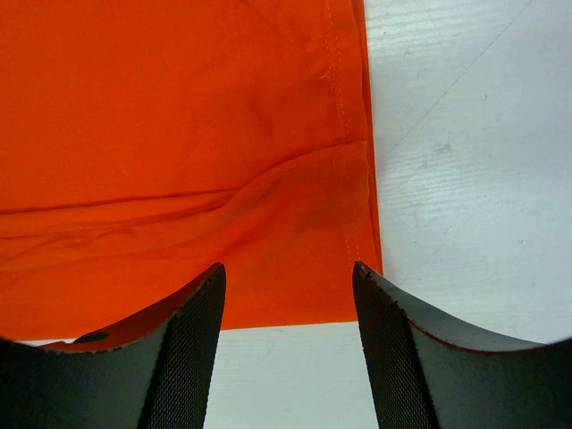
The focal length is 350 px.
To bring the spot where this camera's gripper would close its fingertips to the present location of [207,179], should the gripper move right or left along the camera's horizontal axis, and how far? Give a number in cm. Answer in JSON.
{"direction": "left", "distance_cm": 5.2}

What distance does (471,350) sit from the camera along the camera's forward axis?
61mm

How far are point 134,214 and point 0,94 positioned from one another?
10.9 cm

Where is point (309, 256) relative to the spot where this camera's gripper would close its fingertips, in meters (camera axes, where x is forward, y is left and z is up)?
(0.078, -0.012, -0.005)

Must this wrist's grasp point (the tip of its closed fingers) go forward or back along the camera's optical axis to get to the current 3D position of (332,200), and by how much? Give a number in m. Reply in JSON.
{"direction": "forward", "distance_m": 0.062}

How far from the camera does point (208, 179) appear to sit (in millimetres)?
219

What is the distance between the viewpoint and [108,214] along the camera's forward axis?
23.3 centimetres

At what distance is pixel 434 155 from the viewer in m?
0.20

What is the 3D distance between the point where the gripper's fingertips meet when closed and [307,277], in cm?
8.7

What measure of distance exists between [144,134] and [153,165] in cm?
2.0

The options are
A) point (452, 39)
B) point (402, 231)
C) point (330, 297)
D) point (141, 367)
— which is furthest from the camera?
point (330, 297)

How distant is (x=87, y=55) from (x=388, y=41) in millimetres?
170

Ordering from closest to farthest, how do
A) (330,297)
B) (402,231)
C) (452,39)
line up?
(452,39) < (402,231) < (330,297)

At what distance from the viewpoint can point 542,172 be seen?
19.2 centimetres

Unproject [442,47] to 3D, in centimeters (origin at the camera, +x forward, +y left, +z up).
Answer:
(17.7, -7.6, 8.7)

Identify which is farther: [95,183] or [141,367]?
[95,183]

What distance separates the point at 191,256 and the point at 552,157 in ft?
0.73

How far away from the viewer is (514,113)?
18.3cm

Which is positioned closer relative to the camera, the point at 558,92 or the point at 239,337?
the point at 558,92

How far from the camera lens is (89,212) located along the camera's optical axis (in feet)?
0.77

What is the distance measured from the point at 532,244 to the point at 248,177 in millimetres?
175

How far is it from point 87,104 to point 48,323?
0.19 meters

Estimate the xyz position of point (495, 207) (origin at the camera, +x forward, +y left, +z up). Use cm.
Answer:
(20.3, -11.8, 0.7)

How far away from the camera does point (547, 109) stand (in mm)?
180

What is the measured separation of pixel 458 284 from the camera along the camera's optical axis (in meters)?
0.22

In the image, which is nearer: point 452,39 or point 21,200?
point 452,39

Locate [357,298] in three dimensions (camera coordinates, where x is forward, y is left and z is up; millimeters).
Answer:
(145, -26, -32)
